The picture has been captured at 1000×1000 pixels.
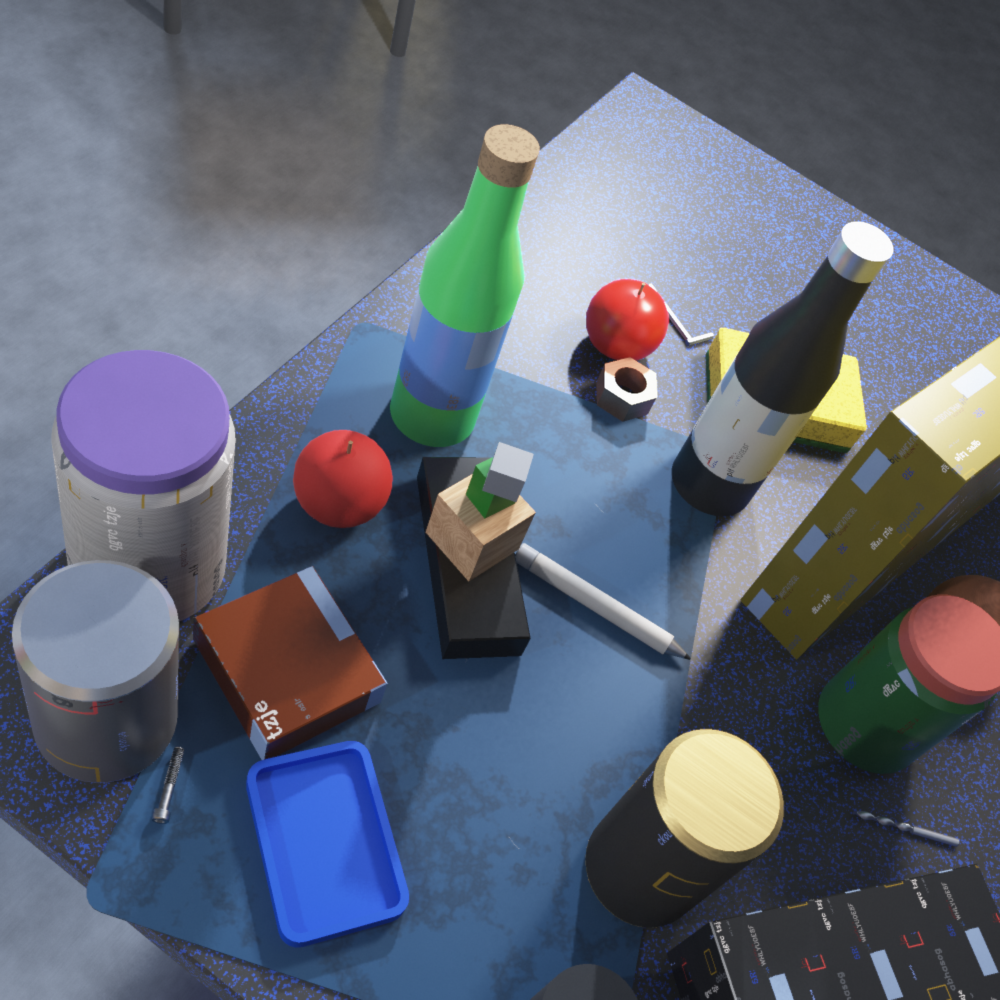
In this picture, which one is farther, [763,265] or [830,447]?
[763,265]

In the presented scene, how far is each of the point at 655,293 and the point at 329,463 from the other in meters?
0.29

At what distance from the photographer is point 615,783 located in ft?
2.24

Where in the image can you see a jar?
(913, 684)

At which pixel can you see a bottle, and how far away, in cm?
(777, 379), 70.2 cm

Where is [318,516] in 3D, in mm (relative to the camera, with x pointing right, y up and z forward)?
(-110, -10, 711)

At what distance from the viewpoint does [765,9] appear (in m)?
2.42

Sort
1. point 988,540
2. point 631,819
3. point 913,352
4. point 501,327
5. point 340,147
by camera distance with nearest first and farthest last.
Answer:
1. point 631,819
2. point 501,327
3. point 988,540
4. point 913,352
5. point 340,147

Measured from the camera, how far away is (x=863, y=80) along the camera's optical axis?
2.35m

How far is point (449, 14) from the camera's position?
2.16 metres

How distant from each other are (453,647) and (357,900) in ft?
0.50

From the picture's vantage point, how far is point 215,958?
1.915ft

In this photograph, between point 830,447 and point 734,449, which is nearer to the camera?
point 734,449

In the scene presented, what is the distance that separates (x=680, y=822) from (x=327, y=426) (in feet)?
1.20

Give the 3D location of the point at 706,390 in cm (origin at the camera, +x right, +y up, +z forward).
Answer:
(15.5, 8.2, 88.2)

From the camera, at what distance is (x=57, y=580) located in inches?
21.90

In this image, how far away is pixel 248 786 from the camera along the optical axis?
24.54 inches

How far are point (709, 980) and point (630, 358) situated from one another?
0.43 metres

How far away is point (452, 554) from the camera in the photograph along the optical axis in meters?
0.71
